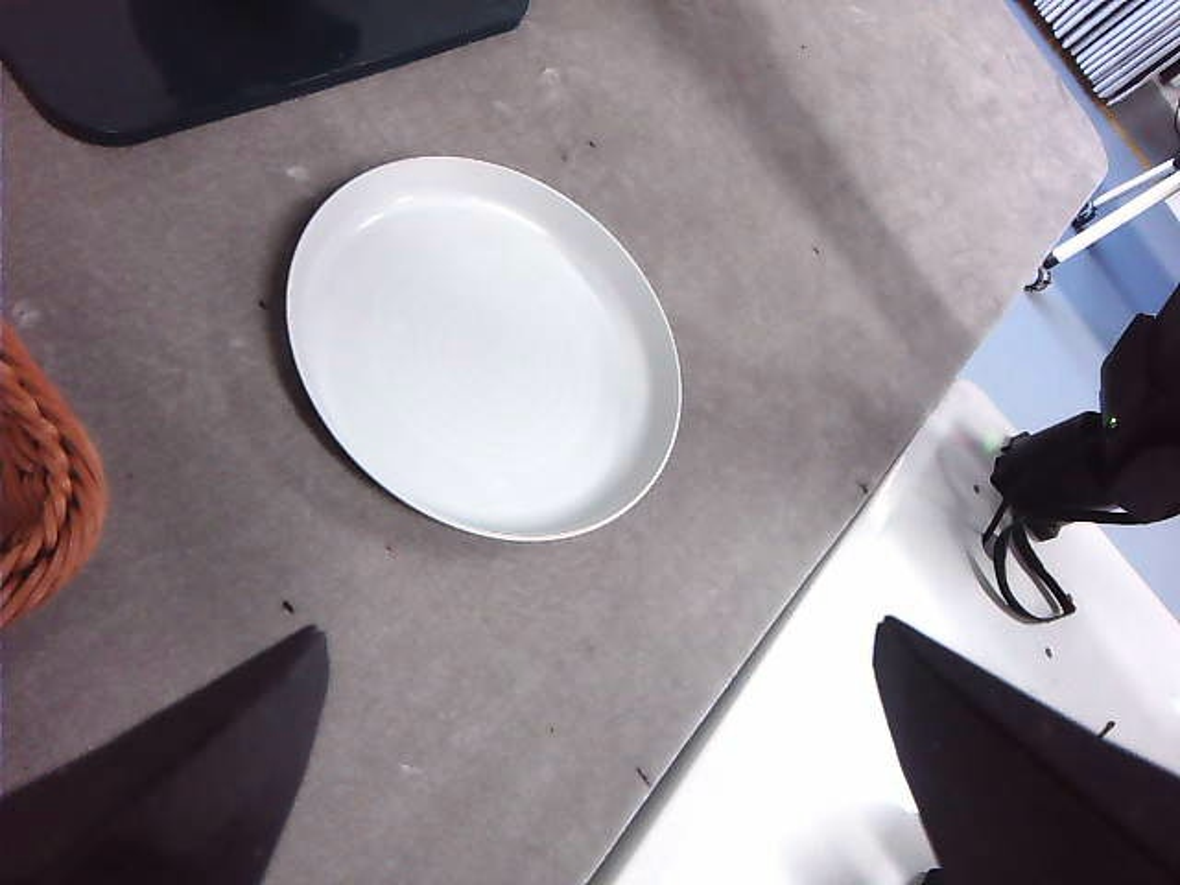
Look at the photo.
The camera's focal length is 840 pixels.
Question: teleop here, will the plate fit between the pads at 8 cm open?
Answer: nope

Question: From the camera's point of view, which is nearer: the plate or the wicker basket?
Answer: wicker basket

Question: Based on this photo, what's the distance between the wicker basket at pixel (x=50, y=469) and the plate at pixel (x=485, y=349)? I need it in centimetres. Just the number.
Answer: 18.9

